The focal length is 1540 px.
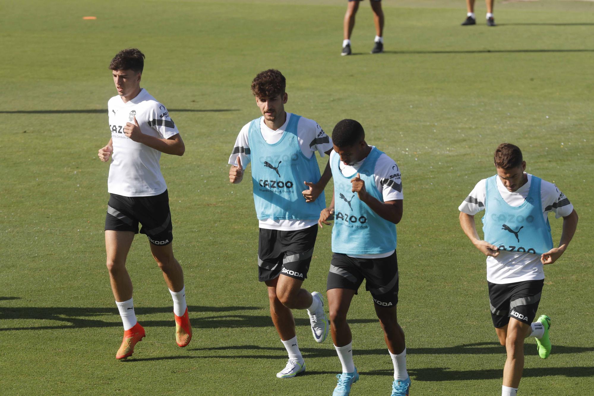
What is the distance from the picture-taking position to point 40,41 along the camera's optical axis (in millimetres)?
46344

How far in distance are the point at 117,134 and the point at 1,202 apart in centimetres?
838

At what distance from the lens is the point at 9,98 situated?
107 ft

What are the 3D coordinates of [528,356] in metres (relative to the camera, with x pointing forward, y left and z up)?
(11.96, -1.80, -1.23)

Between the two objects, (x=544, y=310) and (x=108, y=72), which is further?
(x=108, y=72)

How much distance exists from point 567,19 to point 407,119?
77.2ft

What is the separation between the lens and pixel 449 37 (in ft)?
148

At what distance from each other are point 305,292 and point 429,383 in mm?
1214

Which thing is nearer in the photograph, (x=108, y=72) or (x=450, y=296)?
(x=450, y=296)

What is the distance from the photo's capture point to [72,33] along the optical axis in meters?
48.8

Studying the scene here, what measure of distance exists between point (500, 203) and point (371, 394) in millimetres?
1617

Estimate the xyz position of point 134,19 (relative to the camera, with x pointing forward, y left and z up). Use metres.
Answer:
(53.19, 5.61, 6.16)

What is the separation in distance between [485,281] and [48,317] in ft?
14.2

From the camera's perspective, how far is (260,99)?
11203 mm

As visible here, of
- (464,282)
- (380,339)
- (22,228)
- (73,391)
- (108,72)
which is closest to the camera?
(73,391)

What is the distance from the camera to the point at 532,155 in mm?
24141

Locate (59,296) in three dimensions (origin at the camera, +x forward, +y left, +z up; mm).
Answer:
(14398, 2222, -920)

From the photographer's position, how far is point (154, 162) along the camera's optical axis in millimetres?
12250

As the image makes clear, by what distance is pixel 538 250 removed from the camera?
10.2 m

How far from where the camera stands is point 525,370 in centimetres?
1145

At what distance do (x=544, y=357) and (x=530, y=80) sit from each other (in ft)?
79.5

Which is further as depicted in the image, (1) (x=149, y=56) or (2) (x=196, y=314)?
(1) (x=149, y=56)

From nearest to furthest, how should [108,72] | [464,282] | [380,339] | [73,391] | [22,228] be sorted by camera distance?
[73,391] → [380,339] → [464,282] → [22,228] → [108,72]
